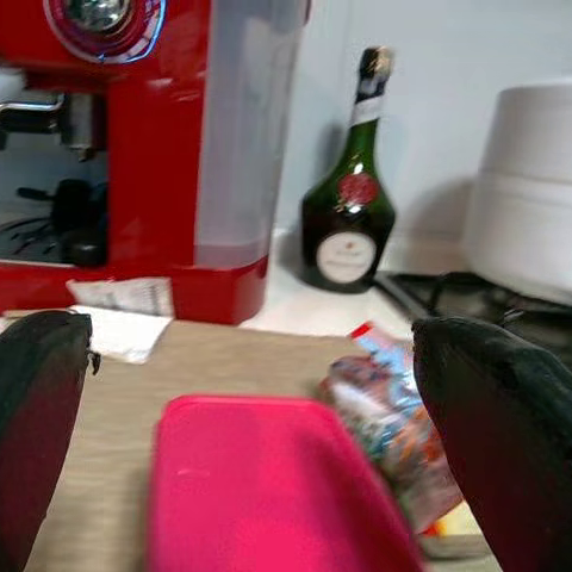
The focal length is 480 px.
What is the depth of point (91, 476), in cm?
21.8
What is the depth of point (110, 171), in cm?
35.0
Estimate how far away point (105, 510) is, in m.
0.200
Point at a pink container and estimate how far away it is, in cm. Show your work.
Location: (263, 485)
Edges: (151, 484), (381, 484)
Apparent size = 381 - 151 = 230 px
Actual size ~ 6.5 cm
Depth = focal length * actual size / apparent size = 480 * 6.5 / 230 = 13.6 cm
